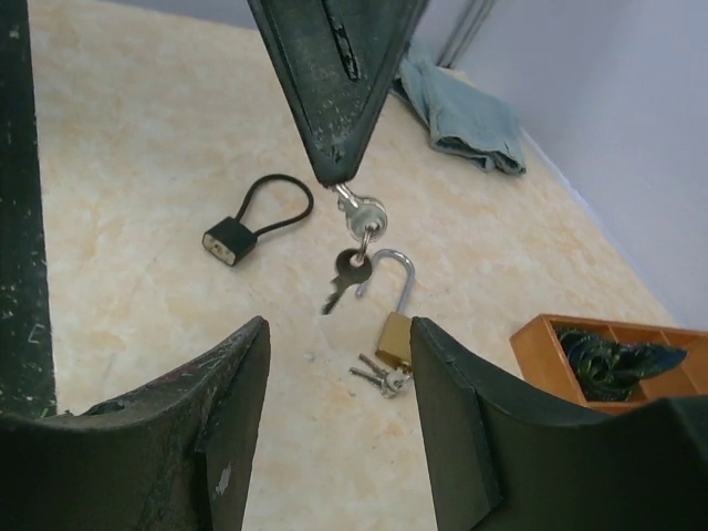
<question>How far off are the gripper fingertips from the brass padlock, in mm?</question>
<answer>215</answer>
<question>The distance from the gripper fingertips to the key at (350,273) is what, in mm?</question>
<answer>28</answer>
